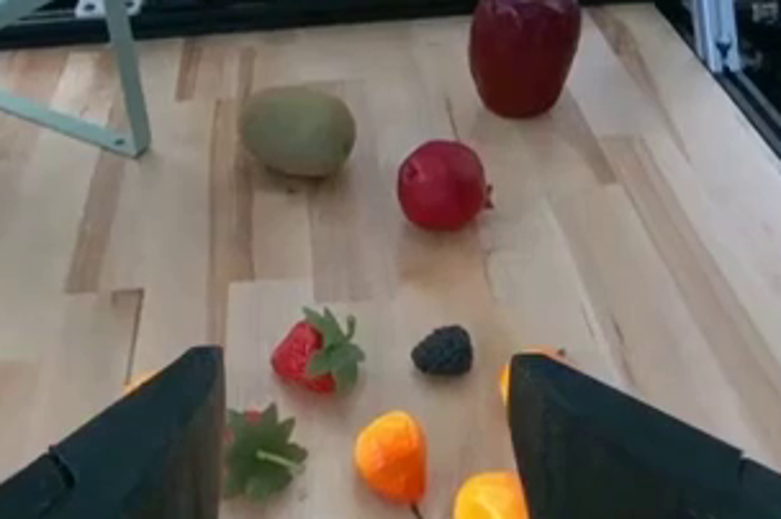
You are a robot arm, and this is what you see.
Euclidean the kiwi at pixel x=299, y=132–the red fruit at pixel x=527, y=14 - 15.1 cm
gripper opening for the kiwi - 6.5 cm
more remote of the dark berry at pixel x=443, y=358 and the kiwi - the kiwi
